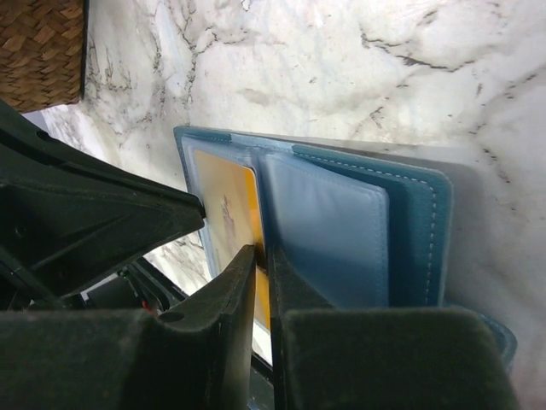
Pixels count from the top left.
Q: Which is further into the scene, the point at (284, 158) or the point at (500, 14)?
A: the point at (284, 158)
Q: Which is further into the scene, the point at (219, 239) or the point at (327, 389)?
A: the point at (219, 239)
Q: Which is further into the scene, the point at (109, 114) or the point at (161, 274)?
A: the point at (161, 274)
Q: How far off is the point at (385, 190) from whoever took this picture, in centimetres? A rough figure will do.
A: 9 centimetres
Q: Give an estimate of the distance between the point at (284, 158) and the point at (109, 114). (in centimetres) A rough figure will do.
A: 22 centimetres
